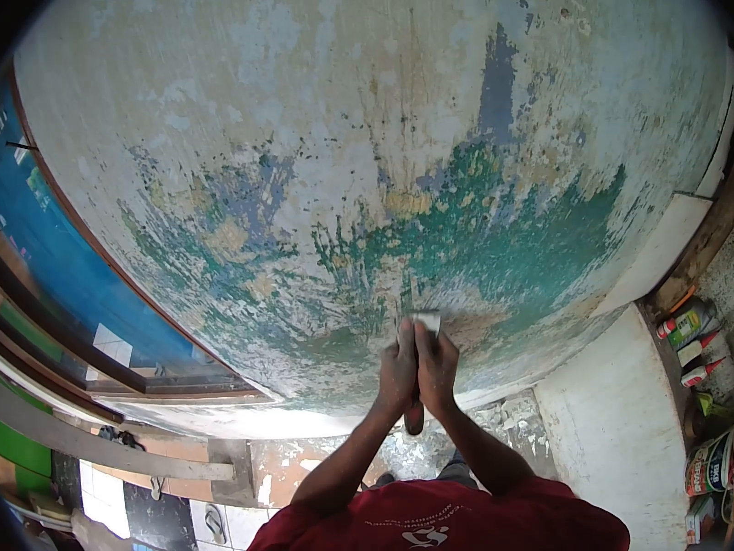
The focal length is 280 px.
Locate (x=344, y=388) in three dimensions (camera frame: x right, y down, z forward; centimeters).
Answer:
(-5.6, 26.9, 63.3)

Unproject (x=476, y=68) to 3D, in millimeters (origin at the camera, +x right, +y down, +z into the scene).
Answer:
(76, -149, 150)

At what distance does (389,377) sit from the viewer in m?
0.36

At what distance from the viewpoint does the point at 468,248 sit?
302 millimetres

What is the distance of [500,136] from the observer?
197 millimetres

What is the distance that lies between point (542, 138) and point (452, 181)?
0.10 meters

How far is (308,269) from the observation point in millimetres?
293

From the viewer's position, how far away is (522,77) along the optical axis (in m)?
0.15

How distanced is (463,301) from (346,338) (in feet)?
0.60

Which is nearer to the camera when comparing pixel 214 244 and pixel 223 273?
pixel 214 244

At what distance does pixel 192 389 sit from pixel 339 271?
67.9cm

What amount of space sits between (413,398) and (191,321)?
333 mm

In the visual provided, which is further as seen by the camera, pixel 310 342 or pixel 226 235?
pixel 310 342

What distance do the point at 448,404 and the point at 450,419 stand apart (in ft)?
0.09

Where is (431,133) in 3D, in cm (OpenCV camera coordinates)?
(4.8, -11.0, 19.3)

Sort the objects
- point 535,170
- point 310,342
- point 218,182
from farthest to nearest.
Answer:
point 310,342 > point 535,170 > point 218,182

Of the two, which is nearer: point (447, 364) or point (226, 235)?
point (226, 235)

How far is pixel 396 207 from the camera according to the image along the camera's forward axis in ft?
0.81

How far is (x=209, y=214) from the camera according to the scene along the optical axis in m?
0.22

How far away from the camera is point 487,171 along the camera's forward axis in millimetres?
223

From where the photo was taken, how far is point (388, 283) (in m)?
0.33

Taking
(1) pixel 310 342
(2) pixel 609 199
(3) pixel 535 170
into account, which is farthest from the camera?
(1) pixel 310 342

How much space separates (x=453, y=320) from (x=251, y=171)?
0.36 meters
